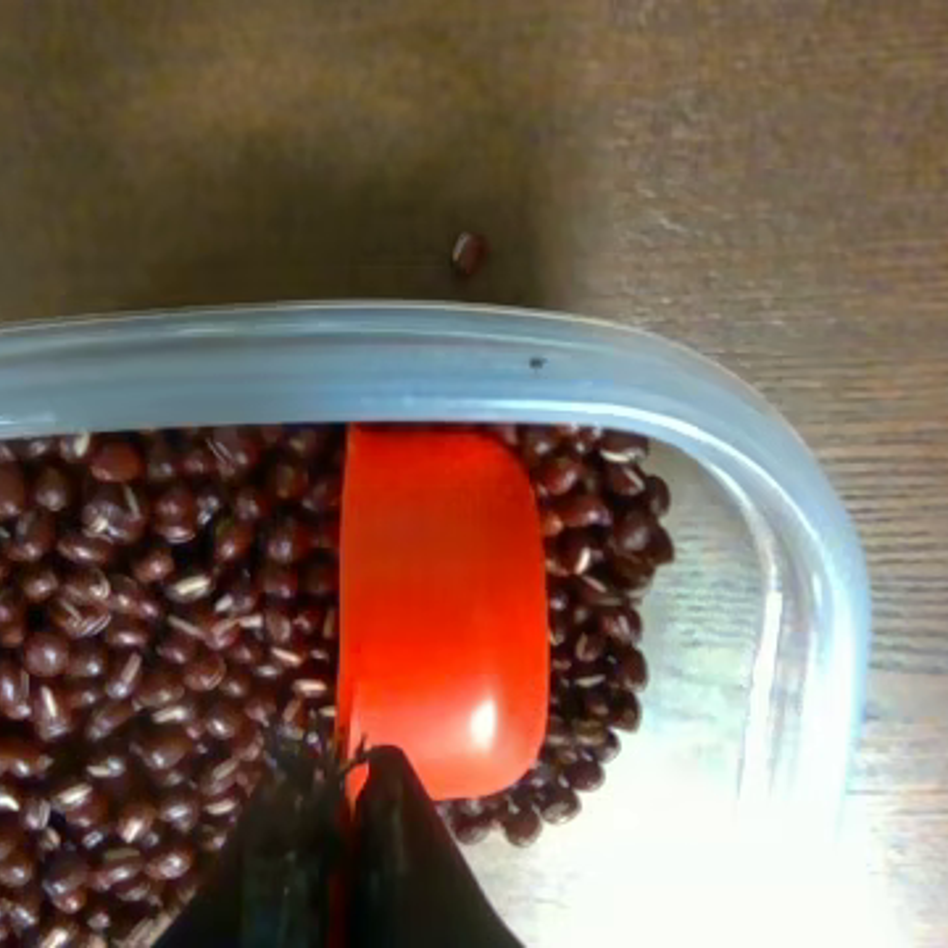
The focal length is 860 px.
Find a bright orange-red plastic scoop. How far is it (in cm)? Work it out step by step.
Pixel: (441, 543)
Edge pixels: (341, 612), (546, 612)
Apparent size = 546 − 341 = 205 px
Actual size ≈ 2.8 cm
Distance from the camera = focal length × actual size / apparent size = 860 × 2.8 / 205 = 11.7 cm
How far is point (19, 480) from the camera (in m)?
0.115
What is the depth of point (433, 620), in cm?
11.1
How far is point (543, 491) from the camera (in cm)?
12.6
